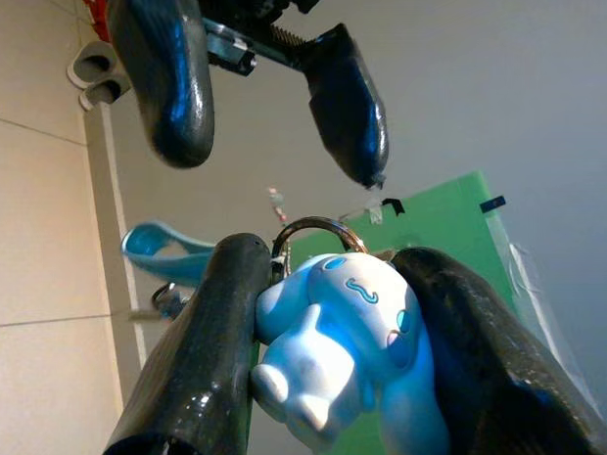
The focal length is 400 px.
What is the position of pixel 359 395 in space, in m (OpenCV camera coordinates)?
(0.010, 0.029, 0.069)

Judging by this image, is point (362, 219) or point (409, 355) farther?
point (362, 219)

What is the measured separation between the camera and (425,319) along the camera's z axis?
0.077 meters

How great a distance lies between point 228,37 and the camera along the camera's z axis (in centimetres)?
15.1

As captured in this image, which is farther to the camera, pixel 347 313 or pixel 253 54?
pixel 253 54

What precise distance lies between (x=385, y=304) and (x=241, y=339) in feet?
0.085

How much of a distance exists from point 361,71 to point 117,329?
3.519ft

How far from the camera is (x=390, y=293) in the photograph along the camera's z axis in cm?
7.3

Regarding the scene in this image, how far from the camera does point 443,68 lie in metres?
0.780

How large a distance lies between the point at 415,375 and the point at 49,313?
41.99 inches

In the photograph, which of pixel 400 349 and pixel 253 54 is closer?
pixel 400 349

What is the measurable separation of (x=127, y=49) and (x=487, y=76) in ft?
2.639

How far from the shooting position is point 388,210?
2.481 feet

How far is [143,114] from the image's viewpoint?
95 millimetres

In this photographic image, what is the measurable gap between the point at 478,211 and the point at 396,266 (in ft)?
2.158

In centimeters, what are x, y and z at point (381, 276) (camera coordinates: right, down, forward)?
(1.5, 0.9, 7.6)

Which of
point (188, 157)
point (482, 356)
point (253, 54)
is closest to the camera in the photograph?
point (482, 356)

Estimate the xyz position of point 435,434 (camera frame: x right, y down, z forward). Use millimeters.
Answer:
(22, 34, 66)

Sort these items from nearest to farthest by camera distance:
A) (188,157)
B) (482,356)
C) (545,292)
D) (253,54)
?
(482,356) → (188,157) → (253,54) → (545,292)

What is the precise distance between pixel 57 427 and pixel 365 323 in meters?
1.041

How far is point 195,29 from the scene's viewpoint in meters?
0.095

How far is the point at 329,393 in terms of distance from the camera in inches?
2.61

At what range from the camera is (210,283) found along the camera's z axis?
0.246 ft
